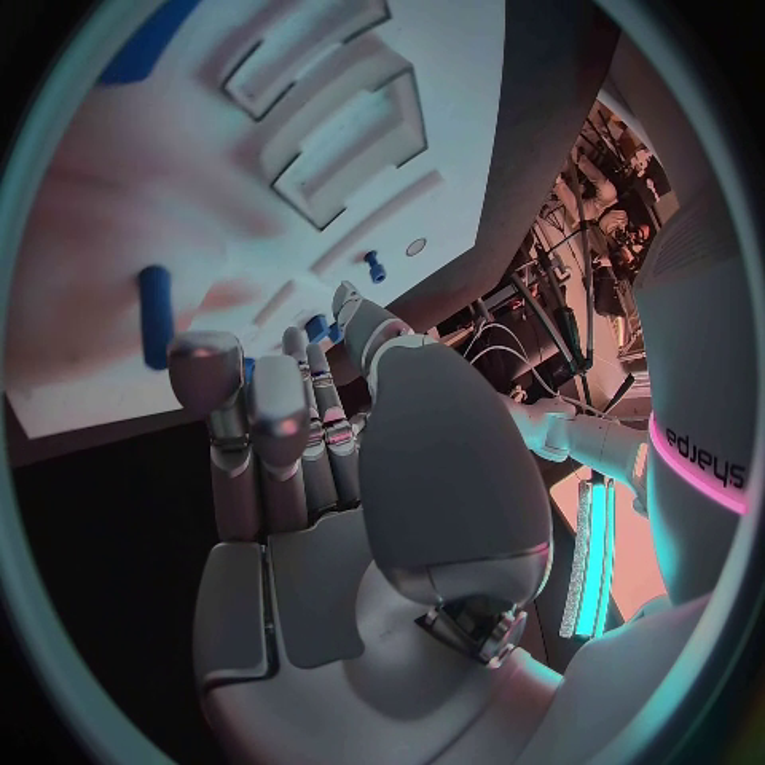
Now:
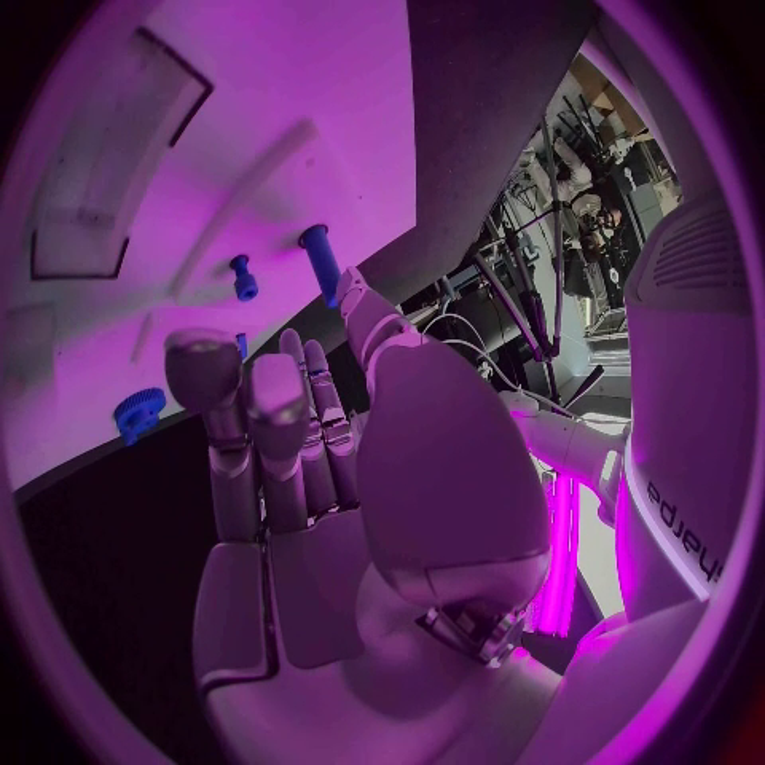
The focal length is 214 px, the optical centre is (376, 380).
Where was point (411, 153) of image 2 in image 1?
[479, 193]
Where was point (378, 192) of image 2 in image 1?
[454, 219]
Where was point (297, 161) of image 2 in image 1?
[421, 193]
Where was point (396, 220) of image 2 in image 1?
[460, 242]
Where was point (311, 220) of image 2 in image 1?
[414, 235]
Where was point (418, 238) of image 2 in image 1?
[471, 257]
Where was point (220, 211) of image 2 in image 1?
[369, 214]
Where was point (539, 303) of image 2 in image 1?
[572, 318]
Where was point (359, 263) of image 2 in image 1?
[424, 278]
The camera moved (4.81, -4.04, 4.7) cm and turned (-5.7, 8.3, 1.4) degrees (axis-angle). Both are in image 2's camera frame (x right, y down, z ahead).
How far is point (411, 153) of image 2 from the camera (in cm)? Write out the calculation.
Match in image 1: (479, 193)
Lens distortion: too large to triangulate
Estimated depth: about 11.3 cm
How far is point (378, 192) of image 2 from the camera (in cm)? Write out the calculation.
Match in image 1: (454, 219)
Lens distortion: too large to triangulate
Estimated depth: about 13.4 cm
